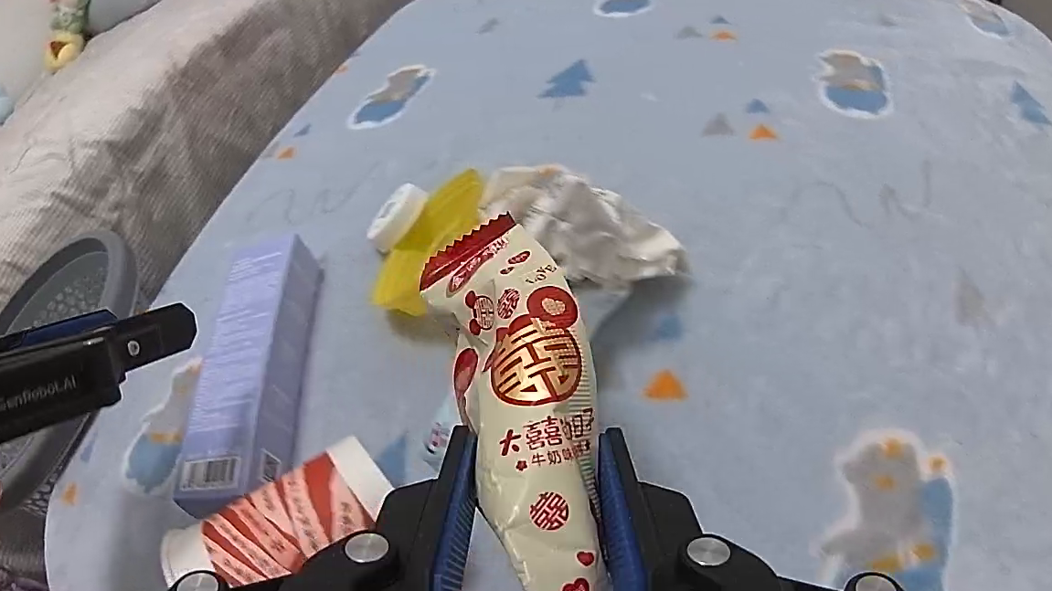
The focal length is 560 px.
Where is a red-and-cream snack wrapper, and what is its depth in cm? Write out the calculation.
Location: (524, 361)
Endpoints: (478, 492), (595, 460)
Size in pixels = sqrt((595 - 478)^2 + (492 - 460)^2) = 121 px
Physical size: about 2.4 cm
Depth = focal length * physical size / size in pixels = 560 * 2.4 / 121 = 11.1 cm
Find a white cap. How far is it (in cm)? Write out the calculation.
Location: (397, 216)
Endpoints: (374, 245), (420, 188)
Size in pixels = sqrt((420 - 374)^2 + (245 - 188)^2) = 73 px
Physical size: about 3.8 cm
Depth = focal length * physical size / size in pixels = 560 * 3.8 / 73 = 29.2 cm
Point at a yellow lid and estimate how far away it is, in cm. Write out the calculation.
Location: (452, 213)
Endpoints: (390, 309), (476, 171)
Size in pixels = sqrt((476 - 390)^2 + (309 - 171)^2) = 163 px
Physical size: about 7.8 cm
Depth = focal length * physical size / size in pixels = 560 * 7.8 / 163 = 26.8 cm
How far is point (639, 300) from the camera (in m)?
0.25
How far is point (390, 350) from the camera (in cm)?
25.9
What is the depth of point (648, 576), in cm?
7.2
